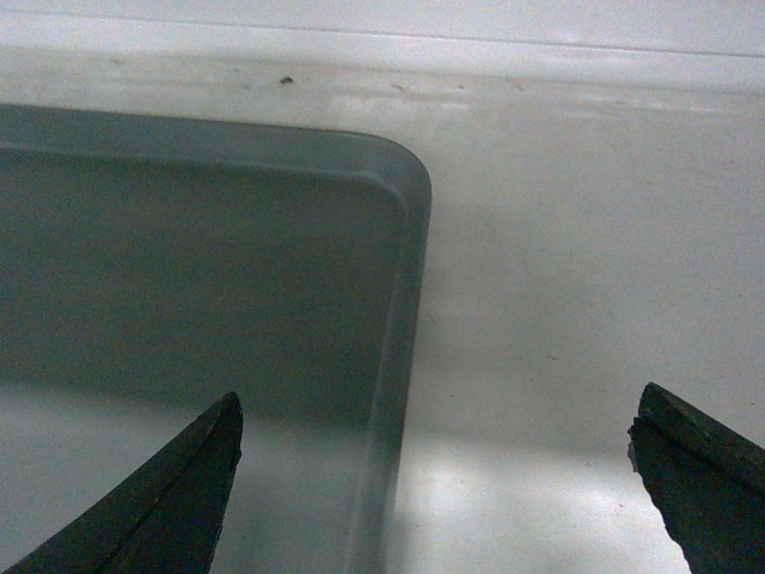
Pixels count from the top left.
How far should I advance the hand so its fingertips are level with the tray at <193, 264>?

~8.1 cm

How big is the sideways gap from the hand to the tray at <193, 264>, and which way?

8.3 cm left

